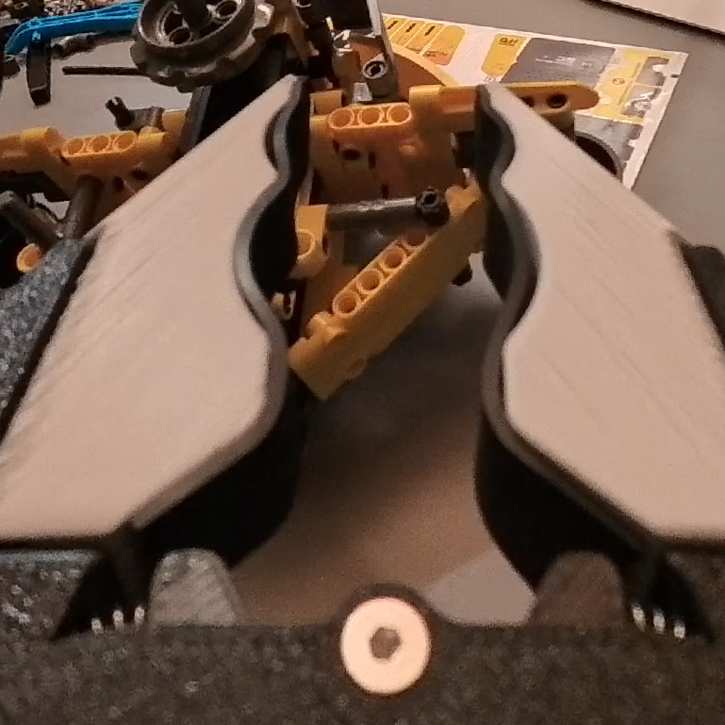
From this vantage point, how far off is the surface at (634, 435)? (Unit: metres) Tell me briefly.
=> The camera is separated from the surface at (634, 435) by 0.074 m.
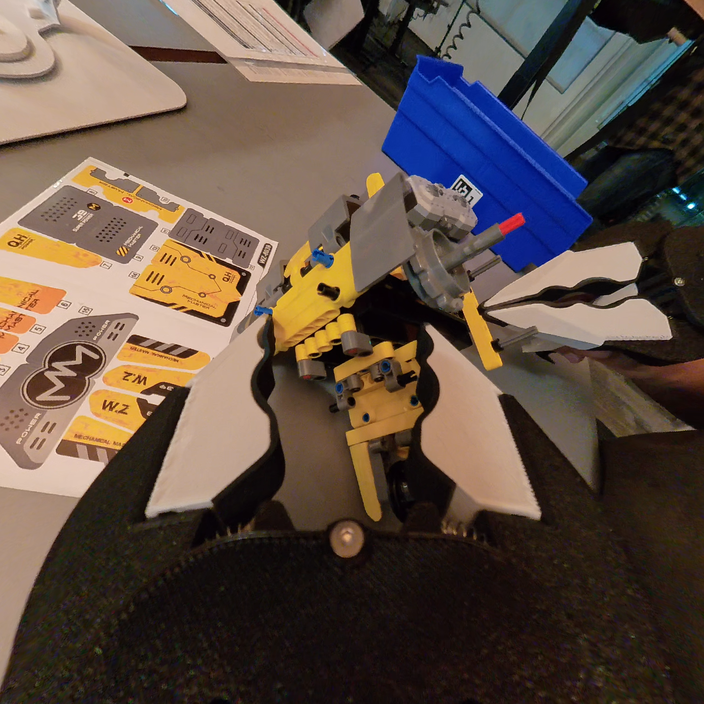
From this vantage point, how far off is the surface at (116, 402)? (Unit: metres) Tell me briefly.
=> The camera is separated from the surface at (116, 402) by 0.138 m.
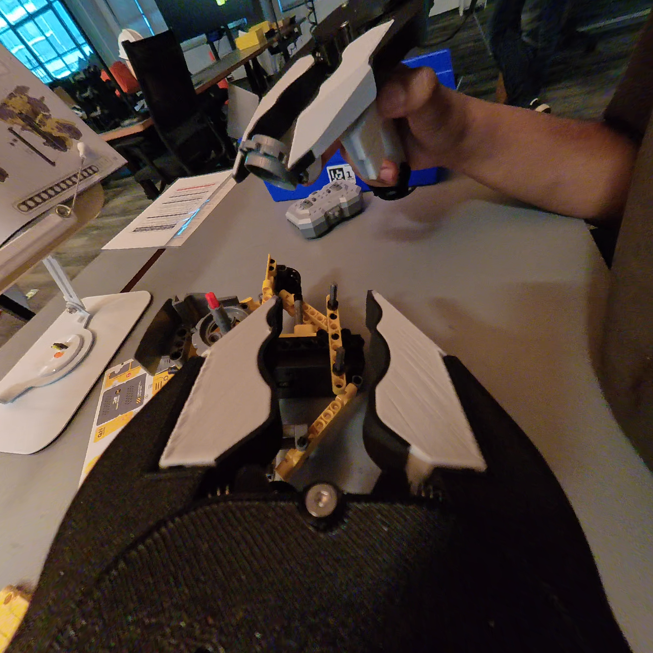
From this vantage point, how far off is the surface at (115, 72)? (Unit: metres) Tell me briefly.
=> The camera is separated from the surface at (115, 72) by 3.113 m.
